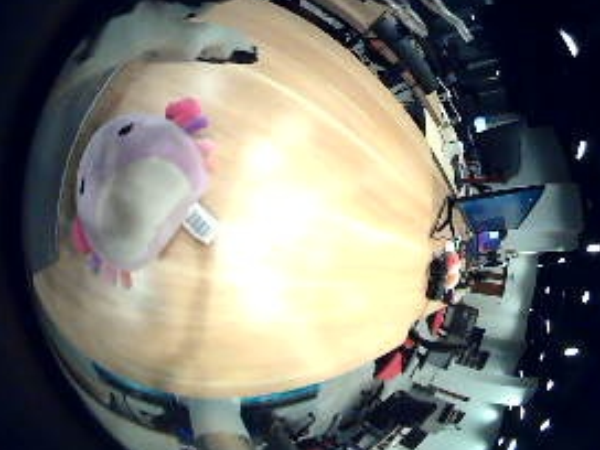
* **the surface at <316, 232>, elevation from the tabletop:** 0 centimetres.
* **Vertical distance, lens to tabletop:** 20 centimetres.
